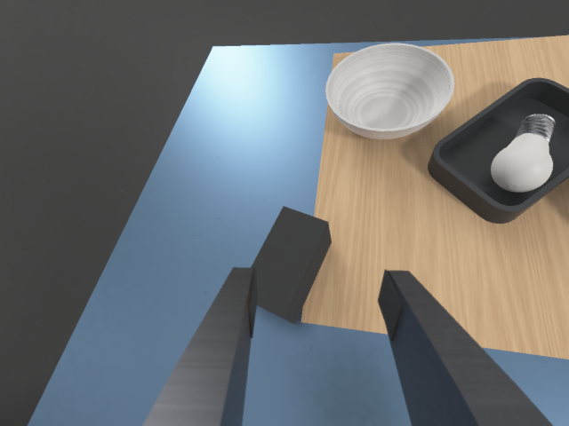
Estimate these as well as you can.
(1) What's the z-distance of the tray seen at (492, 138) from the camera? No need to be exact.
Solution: 0.30m
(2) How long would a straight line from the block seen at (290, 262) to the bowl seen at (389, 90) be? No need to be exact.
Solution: 0.25m
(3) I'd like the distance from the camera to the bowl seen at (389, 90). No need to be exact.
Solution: 0.35m
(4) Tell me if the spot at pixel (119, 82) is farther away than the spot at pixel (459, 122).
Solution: Yep
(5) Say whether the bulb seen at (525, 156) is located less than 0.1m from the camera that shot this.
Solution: Nope
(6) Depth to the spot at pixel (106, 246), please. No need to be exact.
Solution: 1.26m
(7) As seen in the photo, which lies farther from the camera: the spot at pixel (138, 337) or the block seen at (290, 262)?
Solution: The spot at pixel (138, 337)
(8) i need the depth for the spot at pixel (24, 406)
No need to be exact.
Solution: 1.03m
